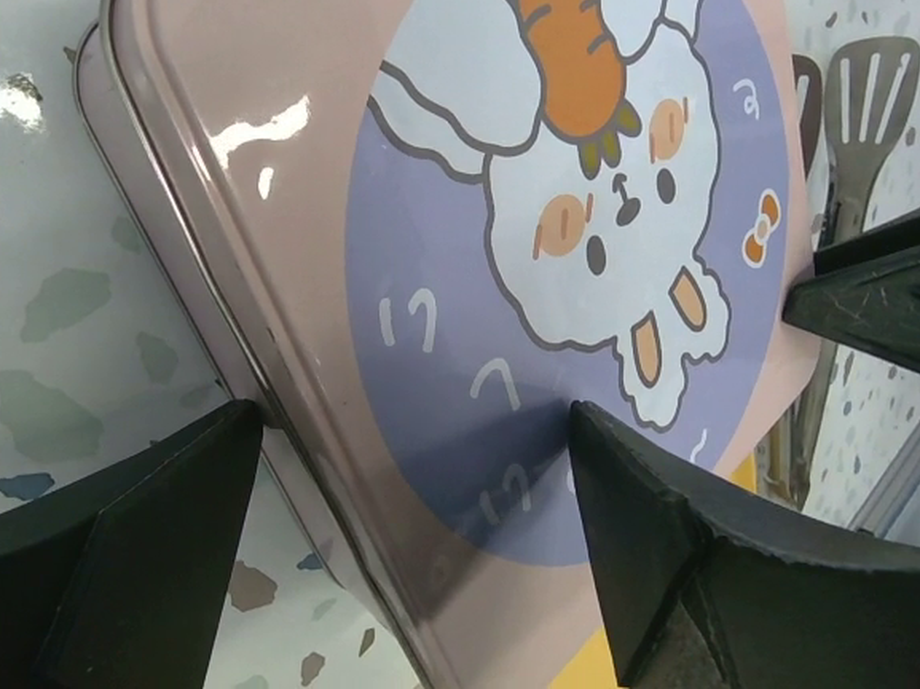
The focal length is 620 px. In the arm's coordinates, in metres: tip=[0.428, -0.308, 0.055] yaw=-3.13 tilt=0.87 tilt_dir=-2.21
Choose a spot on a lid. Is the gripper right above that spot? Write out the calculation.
Lid: pixel (496, 161)
Spot straight below the gripper: (411, 413)
Error right in the image ≈ 0.008 m
Error up in the image ≈ 0.058 m
Image right, in the arm's axes = (cos(yaw), sin(yaw)) = (cos(-3.13), sin(-3.13)) = (-1.000, -0.012)
Image up, in the arm's axes = (-sin(yaw), cos(yaw)) = (0.012, -1.000)
Move = error right × image right + error up × image up = 0.008 × (-1.000, -0.012) + 0.058 × (0.012, -1.000) = (-0.007, -0.058) m
New position = tip + move = (0.428, -0.308) + (-0.007, -0.058) = (0.421, -0.366) m
Length of the move = √((-0.007)² + (-0.058)²) = 0.058 m
Lined up (within 0.02 m)? 0.058 ≥ 0.02, so no
